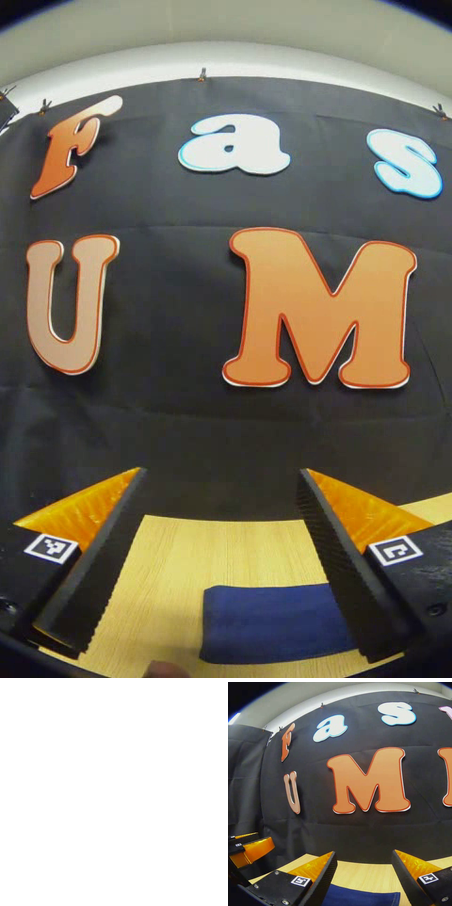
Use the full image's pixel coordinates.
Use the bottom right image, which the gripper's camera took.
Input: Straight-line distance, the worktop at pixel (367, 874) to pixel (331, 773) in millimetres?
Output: around 635 millimetres
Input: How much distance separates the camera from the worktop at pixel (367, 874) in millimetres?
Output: around 448 millimetres
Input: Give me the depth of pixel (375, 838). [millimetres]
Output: around 481 millimetres
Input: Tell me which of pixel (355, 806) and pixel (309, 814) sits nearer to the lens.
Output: pixel (355, 806)
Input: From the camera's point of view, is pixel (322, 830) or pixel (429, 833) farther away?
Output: pixel (322, 830)
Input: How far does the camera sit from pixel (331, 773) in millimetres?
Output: around 552 millimetres
